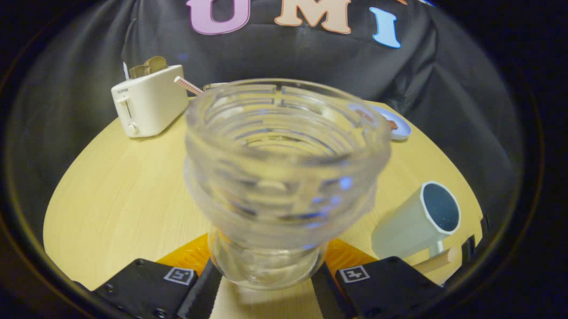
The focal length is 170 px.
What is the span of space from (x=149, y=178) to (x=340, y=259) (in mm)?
288

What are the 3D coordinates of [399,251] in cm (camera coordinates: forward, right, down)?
(13.3, 13.1, 11.4)

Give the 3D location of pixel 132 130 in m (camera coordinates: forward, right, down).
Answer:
(0.262, -0.319, -0.074)

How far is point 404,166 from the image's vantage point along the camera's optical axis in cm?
31.9

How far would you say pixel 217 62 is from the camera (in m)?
0.551

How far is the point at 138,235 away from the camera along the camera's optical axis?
14.1 centimetres

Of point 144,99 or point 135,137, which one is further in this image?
point 135,137

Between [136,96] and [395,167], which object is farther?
[395,167]

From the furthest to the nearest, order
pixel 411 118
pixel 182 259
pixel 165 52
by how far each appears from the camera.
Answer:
1. pixel 411 118
2. pixel 165 52
3. pixel 182 259

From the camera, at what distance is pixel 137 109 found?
0.236 meters

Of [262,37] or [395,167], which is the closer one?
[395,167]

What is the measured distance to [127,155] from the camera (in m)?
0.255

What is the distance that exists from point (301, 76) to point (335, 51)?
0.208 m

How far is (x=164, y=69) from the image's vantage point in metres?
0.277

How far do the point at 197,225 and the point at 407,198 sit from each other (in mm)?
334

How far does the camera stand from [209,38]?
0.469 meters

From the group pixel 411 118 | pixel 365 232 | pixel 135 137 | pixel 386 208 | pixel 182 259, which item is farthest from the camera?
pixel 411 118

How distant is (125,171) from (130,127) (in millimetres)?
115

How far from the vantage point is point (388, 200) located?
0.244 m

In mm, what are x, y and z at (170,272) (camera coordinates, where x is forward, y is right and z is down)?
(57, -58, 68)

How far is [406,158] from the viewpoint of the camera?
1.128 ft

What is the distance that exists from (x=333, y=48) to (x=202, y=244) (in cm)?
81.6

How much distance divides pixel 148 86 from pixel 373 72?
2.835 ft
